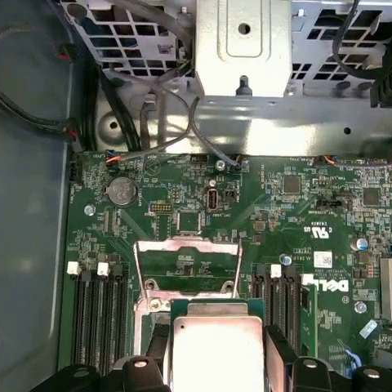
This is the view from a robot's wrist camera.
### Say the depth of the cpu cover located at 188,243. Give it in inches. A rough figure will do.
It's 7 inches away.

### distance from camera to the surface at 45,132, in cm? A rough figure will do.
I'd estimate 18 centimeters.

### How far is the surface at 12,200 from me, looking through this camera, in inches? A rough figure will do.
Approximately 7 inches.

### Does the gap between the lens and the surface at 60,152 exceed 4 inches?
yes

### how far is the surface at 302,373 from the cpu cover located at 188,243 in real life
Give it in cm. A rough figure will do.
Around 10 centimeters, point to point.

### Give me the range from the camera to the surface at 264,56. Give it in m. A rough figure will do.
Close to 0.16 meters.

